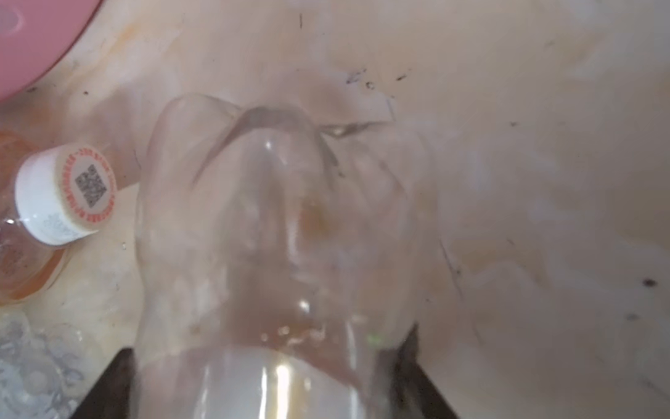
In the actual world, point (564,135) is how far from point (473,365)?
Around 6.6 centimetres.

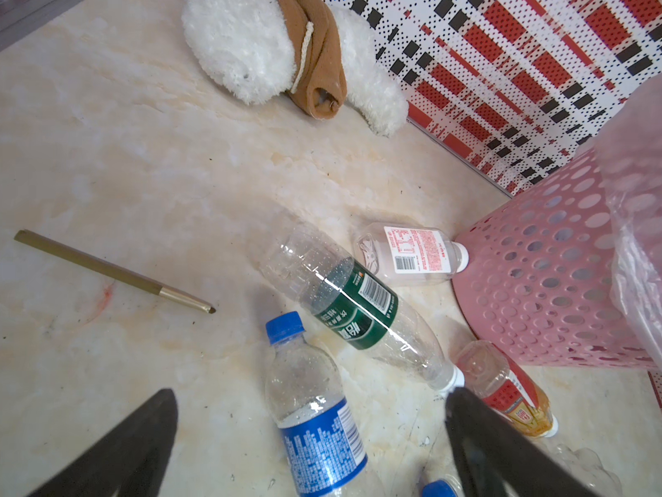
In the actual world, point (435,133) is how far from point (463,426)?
Around 59.2 centimetres.

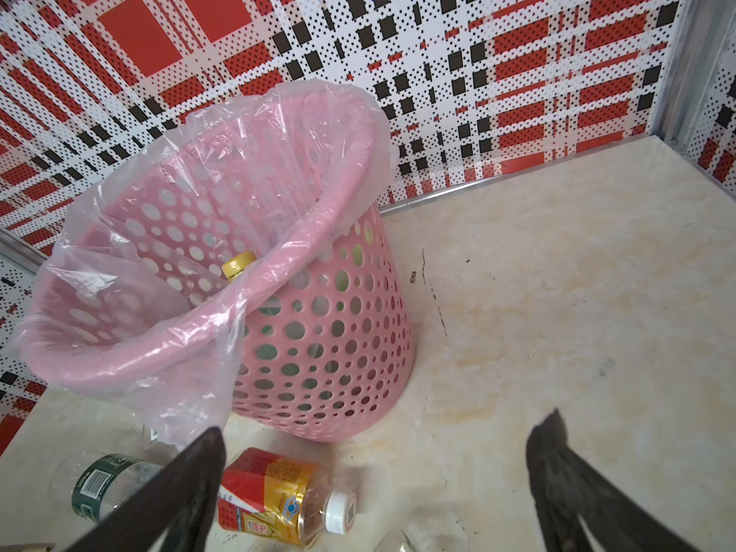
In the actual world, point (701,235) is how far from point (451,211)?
Around 29.8 centimetres.

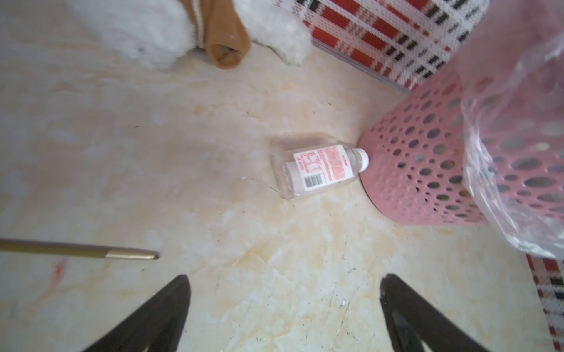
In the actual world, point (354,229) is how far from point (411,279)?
Around 13.7 centimetres.

